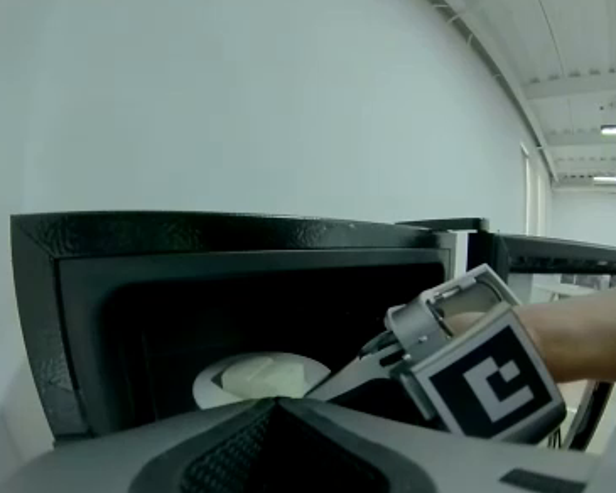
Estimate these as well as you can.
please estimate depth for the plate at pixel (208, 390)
181 mm

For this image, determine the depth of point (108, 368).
96 mm

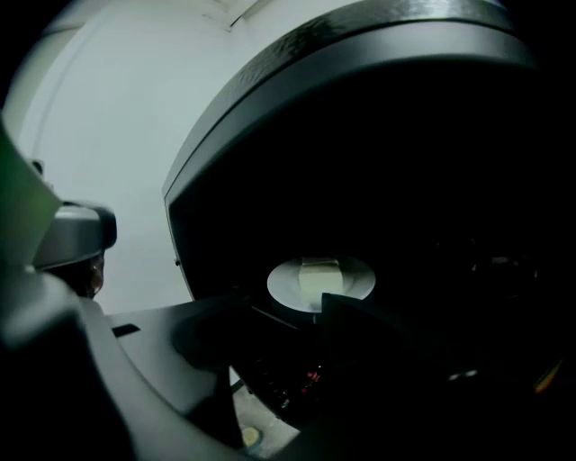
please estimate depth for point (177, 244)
145 mm

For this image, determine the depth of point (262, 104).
36 mm

